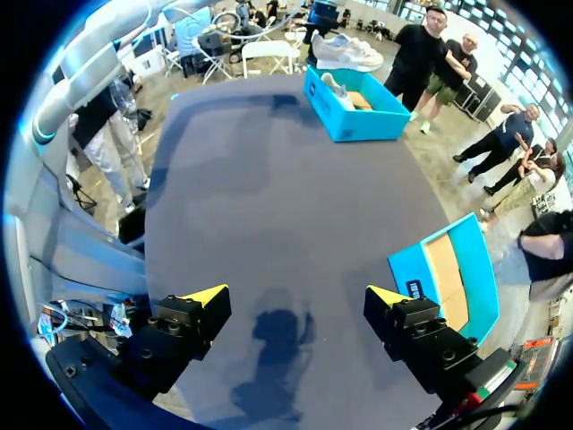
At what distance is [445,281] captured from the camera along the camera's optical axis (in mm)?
438

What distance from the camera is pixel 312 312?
0.393 meters

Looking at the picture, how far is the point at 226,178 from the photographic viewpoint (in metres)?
0.503

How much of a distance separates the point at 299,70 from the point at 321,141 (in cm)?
266.1

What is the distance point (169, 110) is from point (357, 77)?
0.908 metres

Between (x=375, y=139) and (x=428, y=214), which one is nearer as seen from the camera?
(x=428, y=214)

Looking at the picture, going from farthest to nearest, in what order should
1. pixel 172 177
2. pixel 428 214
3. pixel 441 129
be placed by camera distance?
pixel 441 129 > pixel 428 214 > pixel 172 177

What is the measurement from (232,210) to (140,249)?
0.870 m

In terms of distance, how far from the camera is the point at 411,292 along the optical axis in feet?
1.221

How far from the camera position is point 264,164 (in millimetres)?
534

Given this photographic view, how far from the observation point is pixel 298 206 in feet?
1.613

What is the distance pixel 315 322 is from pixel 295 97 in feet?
2.726

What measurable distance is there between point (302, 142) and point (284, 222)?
0.287 meters

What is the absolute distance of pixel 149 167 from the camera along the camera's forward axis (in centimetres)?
138.7

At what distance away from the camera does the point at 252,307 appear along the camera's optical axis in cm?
38.4

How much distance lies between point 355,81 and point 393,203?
0.642 metres

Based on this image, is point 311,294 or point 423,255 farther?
point 311,294

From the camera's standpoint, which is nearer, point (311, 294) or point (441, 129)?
point (311, 294)

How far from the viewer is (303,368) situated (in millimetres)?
336

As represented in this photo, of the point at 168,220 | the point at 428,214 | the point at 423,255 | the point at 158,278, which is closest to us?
the point at 423,255

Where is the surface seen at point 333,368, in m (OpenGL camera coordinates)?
(0.083, -0.352, -0.340)

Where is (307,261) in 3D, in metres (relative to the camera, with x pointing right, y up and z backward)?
(0.021, -0.097, -0.439)

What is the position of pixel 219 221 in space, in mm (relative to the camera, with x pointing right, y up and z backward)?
(-201, -4, -453)
